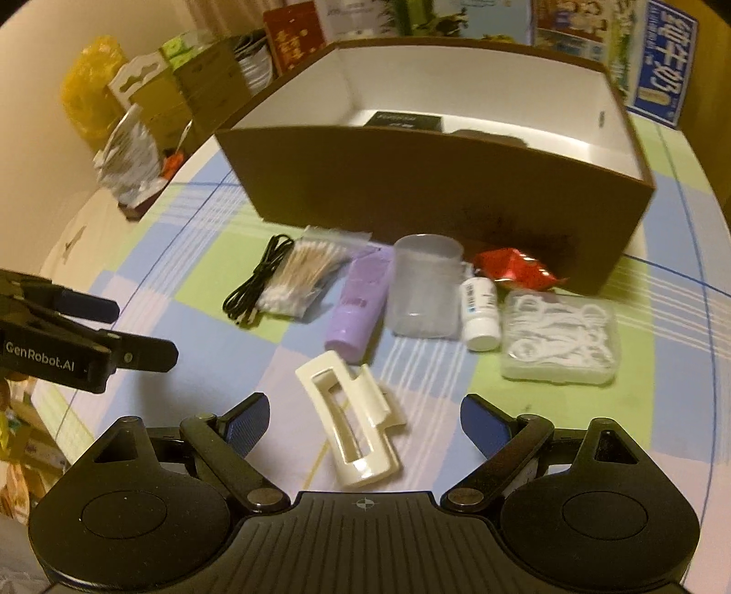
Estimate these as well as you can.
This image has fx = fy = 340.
<question>What is the distance between the camera and the cream hair clip at column 354, row 430? In cm, please. Answer in JSON.</question>
<answer>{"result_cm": 20.4}</answer>
<question>What's the depth to the point at column 436, row 382? In cm, please. Answer in JSON.</question>
<answer>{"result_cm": 22.1}</answer>
<question>Depth-wise, the point at column 451, row 432 or the point at column 128, row 448: which comes first? Answer in JSON.</question>
<answer>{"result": "point at column 128, row 448"}</answer>
<question>Which sits in front relative to the camera, the point at column 283, row 56 or the point at column 422, row 89? Answer in JSON.</question>
<answer>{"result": "point at column 422, row 89"}</answer>
<question>How far is the point at column 333, row 392 from me, looking through this camera? In cm, please. Answer in JSON.</question>
<answer>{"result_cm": 21.5}</answer>
<question>How much distance lies between the point at column 422, row 89 and the cream hair clip at column 354, row 430, point to point? In cm, please. Answer in JSON.</question>
<answer>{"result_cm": 39.6}</answer>
<question>Tell me the distance from the camera to the point at column 489, row 203. In cm, please. Answer in JSON.</question>
<answer>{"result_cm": 20.3}</answer>
